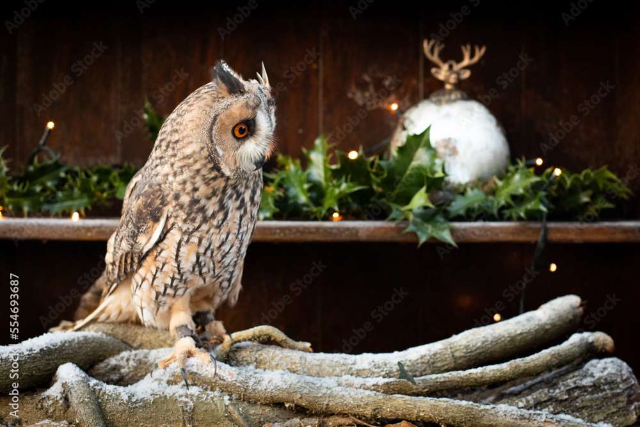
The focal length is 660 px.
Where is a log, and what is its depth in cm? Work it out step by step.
Location: (431, 354)
Endpoints: (231, 362), (576, 326)
Apparent size = sqrt((576 - 231)^2 + (362 - 326)^2) = 347 px
True size ≈ 37.0 cm
Depth = focal length * true size / apparent size = 660 * 37.0 / 347 = 70.4 cm
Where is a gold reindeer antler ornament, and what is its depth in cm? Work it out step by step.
Location: (450, 70)
Endpoints: (446, 102), (460, 46)
Apparent size = sqrt((460 - 446)^2 + (102 - 46)^2) = 58 px
True size ≈ 7.8 cm
Depth = focal length * true size / apparent size = 660 * 7.8 / 58 = 88.8 cm
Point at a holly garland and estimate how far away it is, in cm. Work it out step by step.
Location: (425, 190)
Endpoints: (267, 185), (628, 195)
Apparent size = sqrt((628 - 267)^2 + (195 - 185)^2) = 361 px
True size ≈ 45.3 cm
Depth = focal length * true size / apparent size = 660 * 45.3 / 361 = 82.8 cm
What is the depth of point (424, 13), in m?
0.973
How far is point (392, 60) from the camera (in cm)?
98.1
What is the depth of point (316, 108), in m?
0.984
